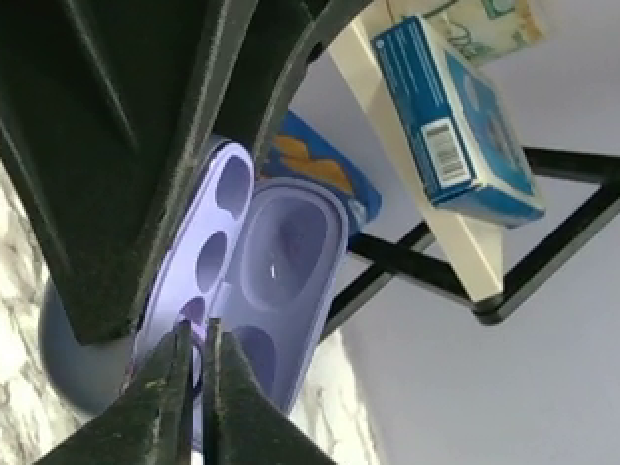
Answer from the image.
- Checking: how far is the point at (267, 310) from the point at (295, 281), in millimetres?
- 9 millimetres
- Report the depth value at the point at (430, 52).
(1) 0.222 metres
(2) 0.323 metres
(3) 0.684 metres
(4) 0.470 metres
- 4
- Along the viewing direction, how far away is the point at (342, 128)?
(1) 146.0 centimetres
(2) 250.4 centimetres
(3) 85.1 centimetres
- 3
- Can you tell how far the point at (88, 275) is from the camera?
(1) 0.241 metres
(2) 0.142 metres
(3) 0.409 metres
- 2
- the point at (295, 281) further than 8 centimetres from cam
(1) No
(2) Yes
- 2
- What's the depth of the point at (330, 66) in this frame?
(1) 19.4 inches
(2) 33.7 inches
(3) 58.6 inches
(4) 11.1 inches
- 2
